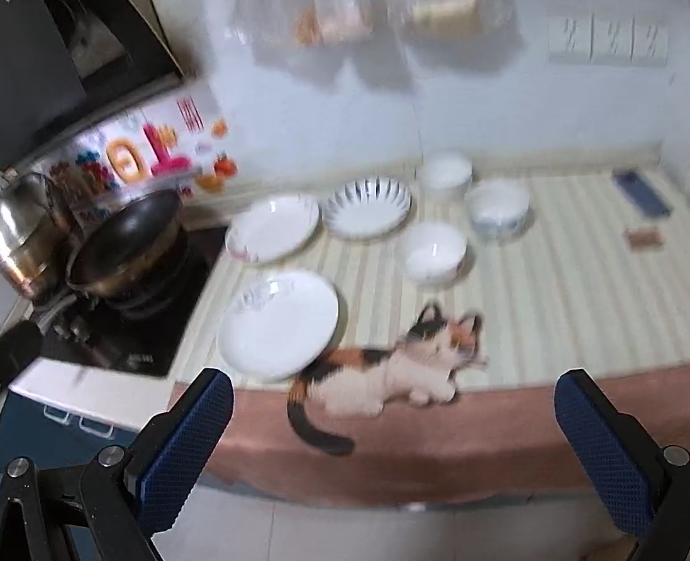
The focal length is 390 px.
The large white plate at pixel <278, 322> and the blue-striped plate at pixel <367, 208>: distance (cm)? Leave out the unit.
30.5

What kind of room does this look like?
It looks like a kitchen, with a stove and a cloth-covered counter.

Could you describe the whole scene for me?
A kitchen counter is covered with a pale striped cloth that has a reddish-brown border and a picture of a calico cat. Several white plates and bowls sit on it, and a dark pan rests on a black stove to the left. Two dark gripper fingers reach in from the bottom corners, and a tiled floor is visible below.

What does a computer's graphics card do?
It processes and produces the images that are shown on the screen.

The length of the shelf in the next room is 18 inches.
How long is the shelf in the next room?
18 inches

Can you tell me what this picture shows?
It shows a kitchen counter with plates and bowls set out on a striped cloth with a cat design, next to a stove with a pan on it, seen between two gripper fingers.

